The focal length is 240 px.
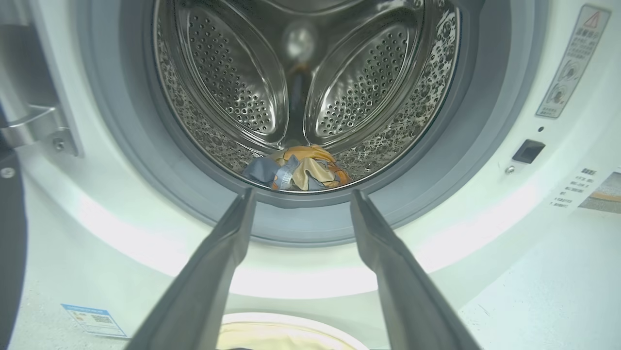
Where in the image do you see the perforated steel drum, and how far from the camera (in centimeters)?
[233,87], 49.7 centimeters

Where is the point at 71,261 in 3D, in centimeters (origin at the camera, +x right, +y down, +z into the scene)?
(-26.3, 10.3, 25.3)

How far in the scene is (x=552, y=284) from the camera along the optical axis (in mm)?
734

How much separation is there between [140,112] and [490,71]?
27.3 cm

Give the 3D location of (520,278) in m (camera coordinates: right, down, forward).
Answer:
(0.668, 0.348, 0.728)

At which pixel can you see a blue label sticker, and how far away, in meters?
[94, 318], 0.335 meters

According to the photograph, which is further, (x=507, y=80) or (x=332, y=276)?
(x=332, y=276)

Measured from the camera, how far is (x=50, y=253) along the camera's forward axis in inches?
9.62

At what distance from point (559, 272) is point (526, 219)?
89.4 cm

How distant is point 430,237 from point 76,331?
1.838ft

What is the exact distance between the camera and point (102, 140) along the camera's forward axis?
0.614 feet

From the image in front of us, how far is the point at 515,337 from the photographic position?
56.2cm

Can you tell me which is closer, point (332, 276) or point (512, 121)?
point (512, 121)

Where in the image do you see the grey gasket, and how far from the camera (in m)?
(124,145), 0.190 m

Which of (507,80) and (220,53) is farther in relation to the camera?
(220,53)

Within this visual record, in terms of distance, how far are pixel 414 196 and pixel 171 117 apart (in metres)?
0.259

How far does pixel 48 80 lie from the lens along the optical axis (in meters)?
0.152

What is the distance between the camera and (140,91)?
0.611ft

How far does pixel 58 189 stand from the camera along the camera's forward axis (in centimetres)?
20.3

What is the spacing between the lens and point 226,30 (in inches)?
16.63
